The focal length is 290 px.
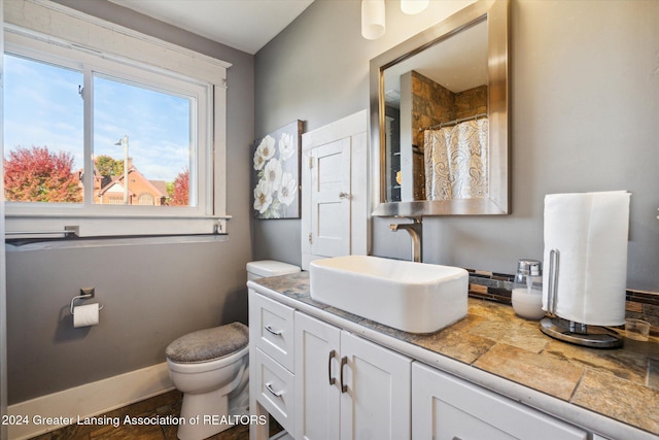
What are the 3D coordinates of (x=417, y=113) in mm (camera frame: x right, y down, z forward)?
(373, -449, 1209)

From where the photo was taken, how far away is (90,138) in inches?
67.8

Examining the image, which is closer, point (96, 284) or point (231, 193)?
point (96, 284)

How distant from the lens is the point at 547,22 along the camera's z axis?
0.88 metres

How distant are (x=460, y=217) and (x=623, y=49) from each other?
0.62 m

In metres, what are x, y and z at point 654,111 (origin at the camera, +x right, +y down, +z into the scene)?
(0.80, -0.27, 0.71)

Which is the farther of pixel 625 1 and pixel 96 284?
pixel 96 284

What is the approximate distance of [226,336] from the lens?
5.46 feet

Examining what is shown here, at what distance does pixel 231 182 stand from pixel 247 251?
558 millimetres

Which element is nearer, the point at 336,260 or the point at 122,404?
the point at 336,260

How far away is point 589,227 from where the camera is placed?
2.11 ft

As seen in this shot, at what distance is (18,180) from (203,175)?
947mm

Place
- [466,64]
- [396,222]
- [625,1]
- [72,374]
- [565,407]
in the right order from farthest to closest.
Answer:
[72,374] → [396,222] → [466,64] → [625,1] → [565,407]

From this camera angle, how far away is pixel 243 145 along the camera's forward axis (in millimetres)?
2283

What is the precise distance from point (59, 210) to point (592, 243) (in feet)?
7.65

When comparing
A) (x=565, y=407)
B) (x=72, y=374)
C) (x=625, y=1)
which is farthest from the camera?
(x=72, y=374)

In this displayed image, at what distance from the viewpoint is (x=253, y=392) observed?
1.32 meters

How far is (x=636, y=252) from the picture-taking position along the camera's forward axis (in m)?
0.73

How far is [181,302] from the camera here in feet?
6.49

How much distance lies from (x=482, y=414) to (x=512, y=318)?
14.6 inches

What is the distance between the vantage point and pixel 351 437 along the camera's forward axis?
818mm

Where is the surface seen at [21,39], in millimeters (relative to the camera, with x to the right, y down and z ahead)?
(-1645, -961, 1523)

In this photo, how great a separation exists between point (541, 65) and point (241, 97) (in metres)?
2.00
